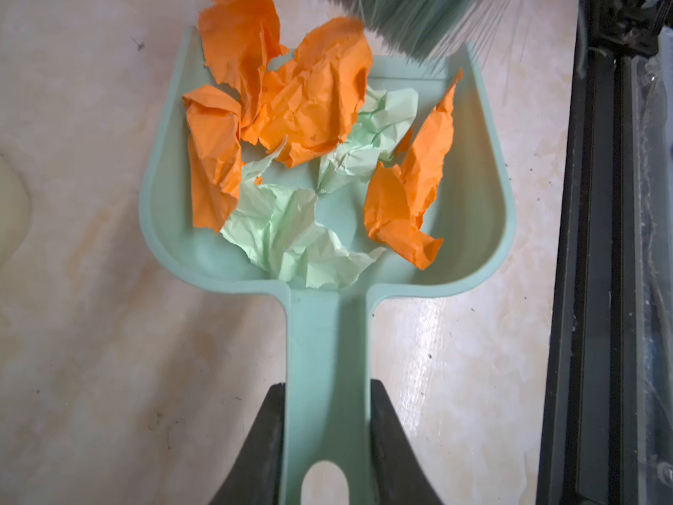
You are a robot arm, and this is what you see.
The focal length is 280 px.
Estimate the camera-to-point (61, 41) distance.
about 23.8 centimetres
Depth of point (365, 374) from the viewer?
about 8.4 centimetres
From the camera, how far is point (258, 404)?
about 18.6 centimetres
